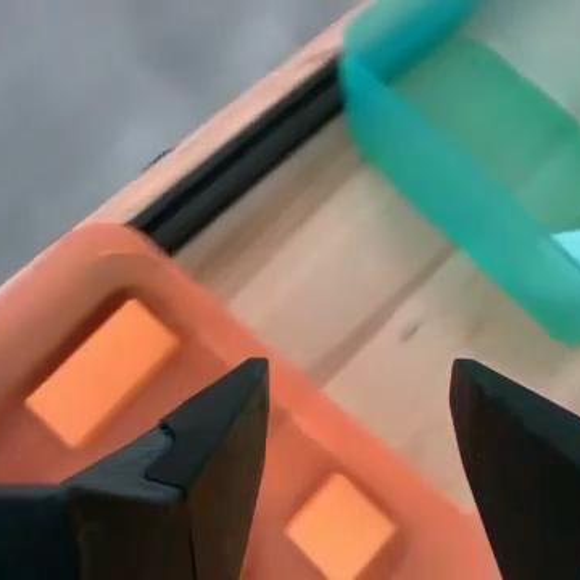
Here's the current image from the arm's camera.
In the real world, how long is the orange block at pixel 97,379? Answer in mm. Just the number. 60
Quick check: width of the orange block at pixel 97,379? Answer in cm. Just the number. 3.0
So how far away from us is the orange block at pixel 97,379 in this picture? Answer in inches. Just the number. 8.6
